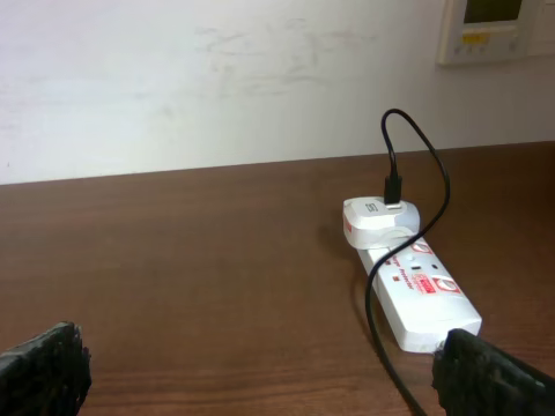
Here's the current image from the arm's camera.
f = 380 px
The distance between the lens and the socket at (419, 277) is 33 centimetres.
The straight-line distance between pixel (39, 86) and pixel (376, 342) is 56 centimetres.
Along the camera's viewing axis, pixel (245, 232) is 44 centimetres out.
